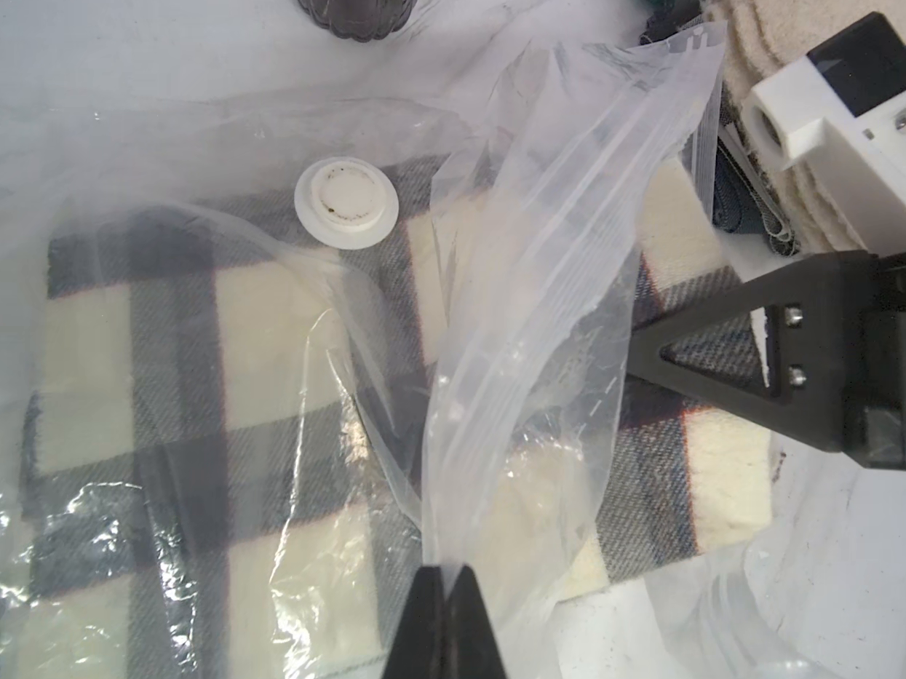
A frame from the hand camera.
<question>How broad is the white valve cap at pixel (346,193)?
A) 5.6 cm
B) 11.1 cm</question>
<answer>A</answer>
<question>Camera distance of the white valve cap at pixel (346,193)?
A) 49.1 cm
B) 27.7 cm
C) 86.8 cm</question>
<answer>B</answer>
